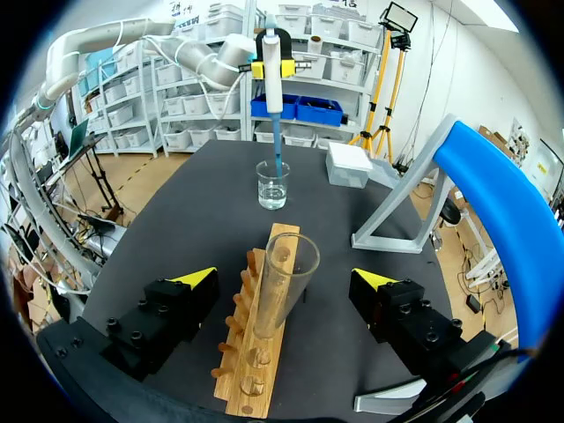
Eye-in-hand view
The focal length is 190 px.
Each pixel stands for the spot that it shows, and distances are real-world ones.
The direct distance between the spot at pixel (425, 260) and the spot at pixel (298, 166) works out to 0.4 meters.
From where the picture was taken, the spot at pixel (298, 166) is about 0.5 meters away.
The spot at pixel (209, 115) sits 1.7 meters from the camera.
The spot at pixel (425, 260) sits 0.3 meters from the camera.
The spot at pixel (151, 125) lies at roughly 2.0 meters from the camera.
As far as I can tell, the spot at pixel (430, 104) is 1.5 meters from the camera.
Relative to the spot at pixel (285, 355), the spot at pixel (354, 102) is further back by 1.7 meters.
